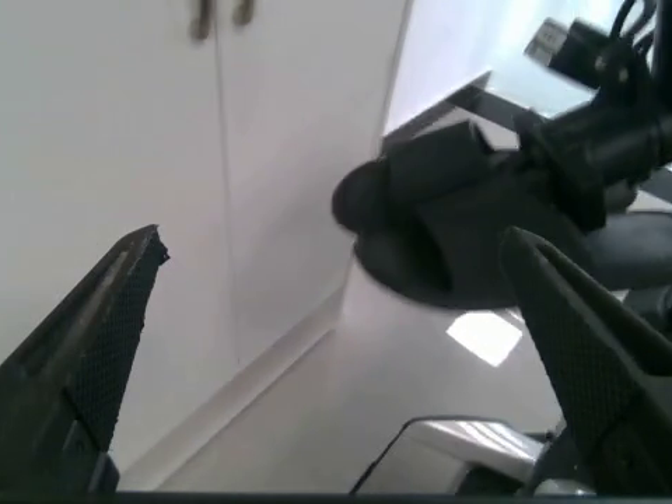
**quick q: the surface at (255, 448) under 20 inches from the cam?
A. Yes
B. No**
B

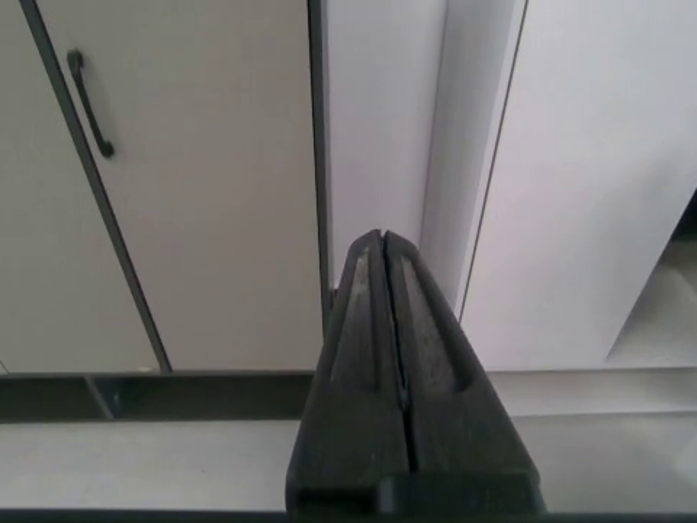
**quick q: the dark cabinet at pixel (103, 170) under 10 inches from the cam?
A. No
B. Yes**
A

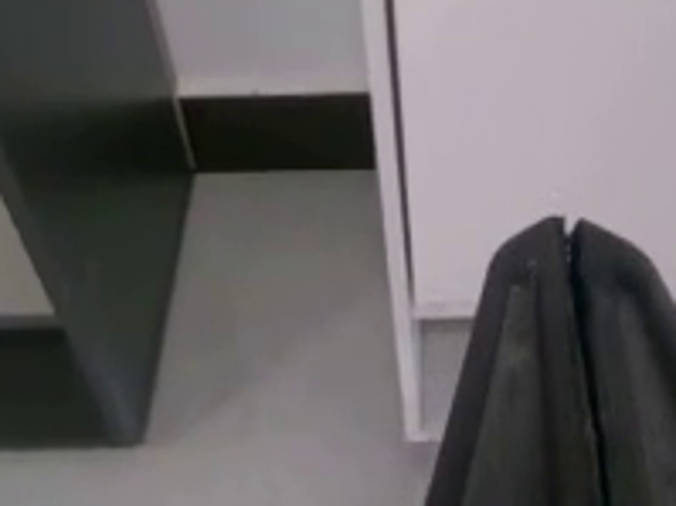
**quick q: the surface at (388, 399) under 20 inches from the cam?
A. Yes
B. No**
B

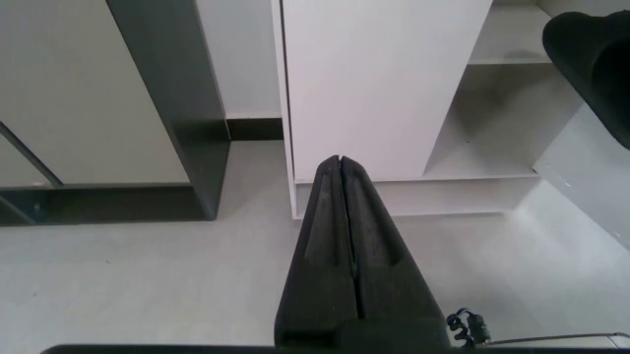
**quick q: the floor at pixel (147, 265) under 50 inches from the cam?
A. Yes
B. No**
A

